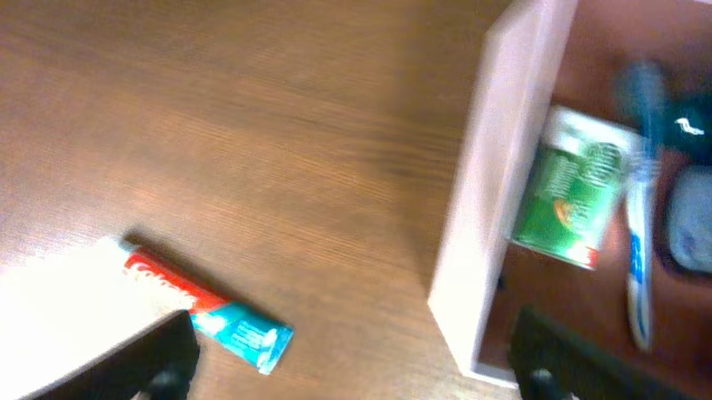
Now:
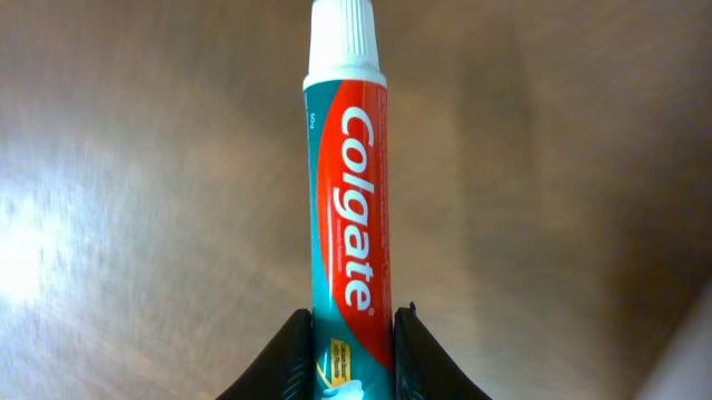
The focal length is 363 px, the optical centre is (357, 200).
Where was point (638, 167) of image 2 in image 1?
[395, 134]
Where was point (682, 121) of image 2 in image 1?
[414, 99]
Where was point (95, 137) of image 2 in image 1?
[74, 202]
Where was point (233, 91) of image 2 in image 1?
[146, 154]
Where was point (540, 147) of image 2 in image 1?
[333, 138]
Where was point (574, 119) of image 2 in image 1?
[348, 116]
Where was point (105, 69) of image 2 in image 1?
[70, 161]
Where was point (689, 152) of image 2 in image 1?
[424, 117]
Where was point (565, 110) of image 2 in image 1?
[341, 112]
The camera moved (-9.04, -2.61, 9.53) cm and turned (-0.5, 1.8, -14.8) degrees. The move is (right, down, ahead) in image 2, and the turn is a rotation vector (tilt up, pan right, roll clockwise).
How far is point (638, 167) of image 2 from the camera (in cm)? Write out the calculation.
Match in image 1: (395, 134)
Lens distortion: small
With the camera's turn undone = (395, 134) rotated by (0.5, -1.8, 14.8) degrees = (400, 141)
Parallax in x = 400 − 638 = -238 px
Pixels from centre = 400 − 357 = 43 px
Depth = (focal length × move right − pixels from centre × move ahead) / parallax = (363 × (-9.04) − 43 × 9.53) / (-238) = (-3281.52 − 409.79) / (-238) = -3691.31 / (-238) = 15.5 cm
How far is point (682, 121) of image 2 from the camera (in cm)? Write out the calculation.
Match in image 1: (414, 99)
Lens distortion: small
With the camera's turn undone = (414, 99) rotated by (0.5, -1.8, 14.8) degrees = (427, 113)
Parallax in x = 427 − 682 = -255 px
Pixels from centre = 427 − 357 = 70 px
Depth = (focal length × move right − pixels from centre × move ahead) / parallax = (363 × (-9.04) − 70 × 9.53) / (-255) = (-3281.52 − 667.1) / (-255) = -3948.62 / (-255) = 15.5 cm
